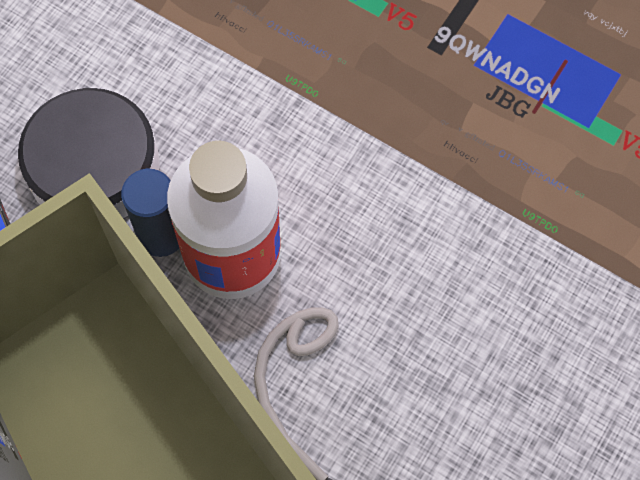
> distance camera the bottle near x=226, y=220
Measure in millimeters. Return JSON.
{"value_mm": 611}
> depth from camera for the can near x=86, y=144
Measure in millimeters. Return JSON.
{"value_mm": 705}
> Estimate how far the spot at pixel x=223, y=213 lies from the bottle near x=226, y=220 in the physical scene. Measure in millimeters. Return JSON.
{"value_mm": 5}
> The spot at pixel x=409, y=8 or the spot at pixel x=290, y=351: which one is nearer the camera? Return JSON.
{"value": "spot at pixel x=290, y=351"}
> Estimate how far from the lens the cylinder near x=150, y=211 is. Measure in millimeters. Return JSON.
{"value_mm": 651}
> Which one is more in the foreground, the spot at pixel x=223, y=213 or the spot at pixel x=5, y=217? Return JSON.
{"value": "spot at pixel x=223, y=213"}
> What's the camera's distance to the spot at pixel x=241, y=223 in millimeters? Return JSON.
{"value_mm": 615}
